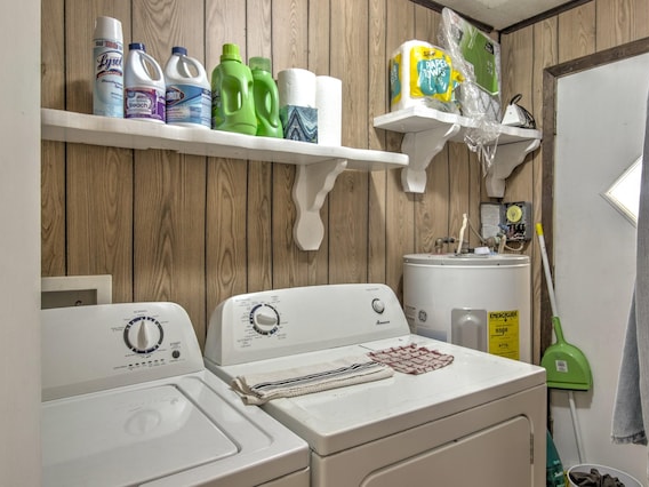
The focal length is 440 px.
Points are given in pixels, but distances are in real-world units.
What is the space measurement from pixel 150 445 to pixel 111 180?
2.64ft

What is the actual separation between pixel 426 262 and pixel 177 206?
0.95 meters

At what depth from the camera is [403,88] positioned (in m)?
1.78

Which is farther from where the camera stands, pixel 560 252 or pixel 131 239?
pixel 560 252

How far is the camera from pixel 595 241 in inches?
79.4

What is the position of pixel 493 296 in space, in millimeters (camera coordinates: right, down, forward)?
(633, 200, 1659)

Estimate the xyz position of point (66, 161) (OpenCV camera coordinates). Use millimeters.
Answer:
(-719, -228, 1235)

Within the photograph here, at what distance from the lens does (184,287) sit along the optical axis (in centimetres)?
142

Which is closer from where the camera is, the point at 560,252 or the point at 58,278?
the point at 58,278

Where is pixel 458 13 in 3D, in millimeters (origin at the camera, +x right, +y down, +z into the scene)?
(657, -1127, 2162)

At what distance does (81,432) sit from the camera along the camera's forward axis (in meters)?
0.87

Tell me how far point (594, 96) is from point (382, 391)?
1.77 meters

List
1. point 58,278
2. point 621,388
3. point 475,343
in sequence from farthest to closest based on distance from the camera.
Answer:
point 475,343 → point 58,278 → point 621,388

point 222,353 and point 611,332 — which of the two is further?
point 611,332

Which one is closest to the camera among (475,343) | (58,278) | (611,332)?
(58,278)

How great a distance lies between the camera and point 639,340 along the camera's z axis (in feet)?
2.47

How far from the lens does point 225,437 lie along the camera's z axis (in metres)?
0.85

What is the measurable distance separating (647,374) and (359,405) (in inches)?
21.0

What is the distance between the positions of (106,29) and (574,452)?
8.21ft

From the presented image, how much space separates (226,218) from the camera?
1499mm

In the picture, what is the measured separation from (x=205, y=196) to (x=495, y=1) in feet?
5.35

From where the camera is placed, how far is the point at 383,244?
189 centimetres

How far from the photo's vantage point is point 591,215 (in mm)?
2028
